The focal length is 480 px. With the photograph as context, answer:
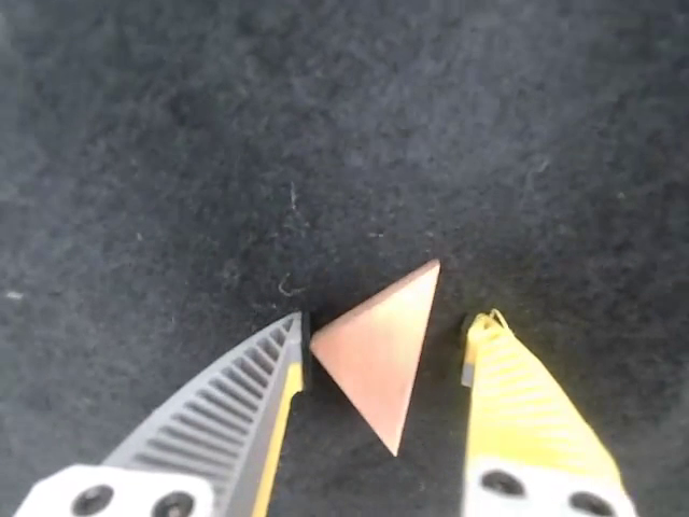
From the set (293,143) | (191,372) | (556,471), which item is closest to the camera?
(556,471)

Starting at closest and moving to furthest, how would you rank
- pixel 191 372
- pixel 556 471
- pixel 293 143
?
pixel 556 471, pixel 293 143, pixel 191 372

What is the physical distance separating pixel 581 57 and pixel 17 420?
0.185 metres

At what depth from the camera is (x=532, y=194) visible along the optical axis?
0.111 meters

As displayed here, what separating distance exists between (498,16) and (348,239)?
56 millimetres

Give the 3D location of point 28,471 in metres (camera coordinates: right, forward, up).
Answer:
(-0.107, 0.164, -0.071)

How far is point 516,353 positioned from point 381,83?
0.066m

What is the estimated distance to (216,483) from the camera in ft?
0.257

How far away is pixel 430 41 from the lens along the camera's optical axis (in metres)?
0.098

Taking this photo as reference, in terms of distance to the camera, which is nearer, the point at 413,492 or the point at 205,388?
the point at 205,388

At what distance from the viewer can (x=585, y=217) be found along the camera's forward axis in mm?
113

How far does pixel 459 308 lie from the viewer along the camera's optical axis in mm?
127

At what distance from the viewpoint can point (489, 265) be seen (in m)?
0.121

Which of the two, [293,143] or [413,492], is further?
[413,492]

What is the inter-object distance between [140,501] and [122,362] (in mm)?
78

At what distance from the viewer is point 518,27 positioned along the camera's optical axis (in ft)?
0.316

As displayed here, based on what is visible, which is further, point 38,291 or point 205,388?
point 38,291

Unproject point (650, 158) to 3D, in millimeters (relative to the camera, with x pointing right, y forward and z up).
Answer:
(67, 106, 22)

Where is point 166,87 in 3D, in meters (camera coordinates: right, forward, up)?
(-0.037, 0.103, 0.036)

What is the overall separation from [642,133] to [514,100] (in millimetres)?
28

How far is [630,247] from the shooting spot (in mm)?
116

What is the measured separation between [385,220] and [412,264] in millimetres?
15

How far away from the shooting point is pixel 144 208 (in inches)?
4.59
